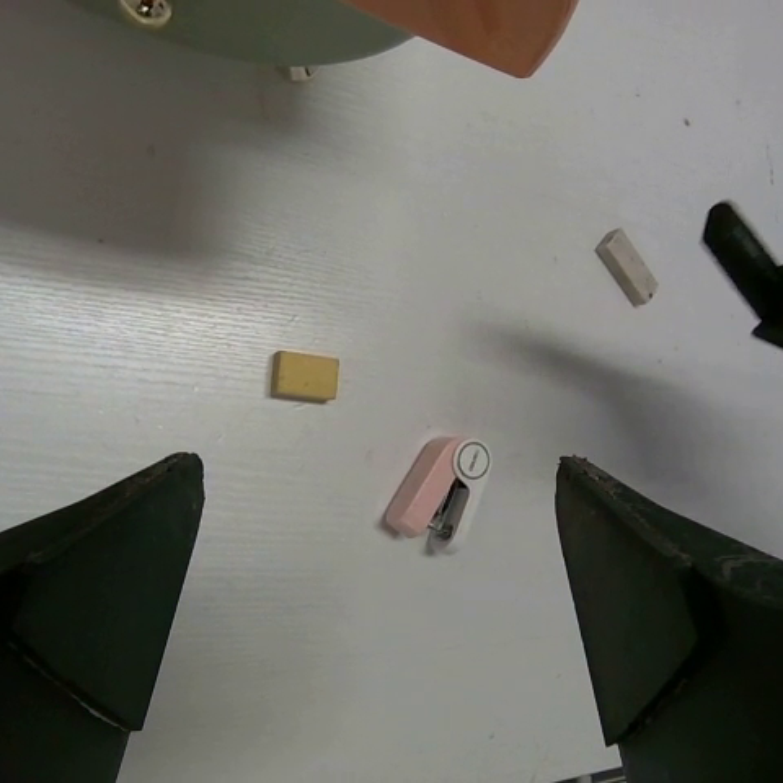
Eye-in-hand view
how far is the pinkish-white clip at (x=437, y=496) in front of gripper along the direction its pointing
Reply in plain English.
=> Roughly 99mm ahead of the tips.
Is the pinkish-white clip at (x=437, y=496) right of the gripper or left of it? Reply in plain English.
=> From what I can see, right.
